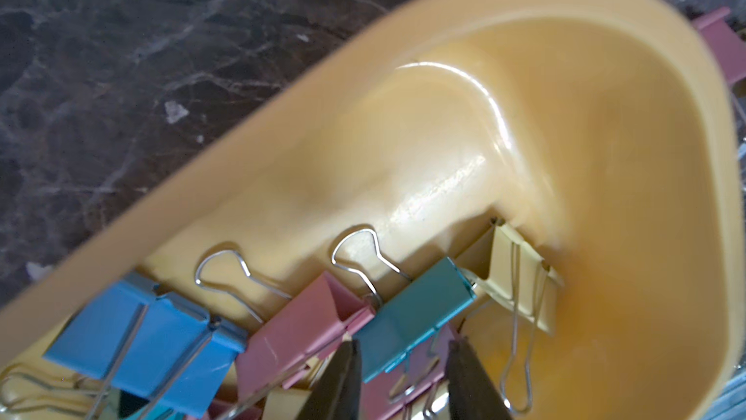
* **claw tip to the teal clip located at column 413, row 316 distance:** 3.3 centimetres.
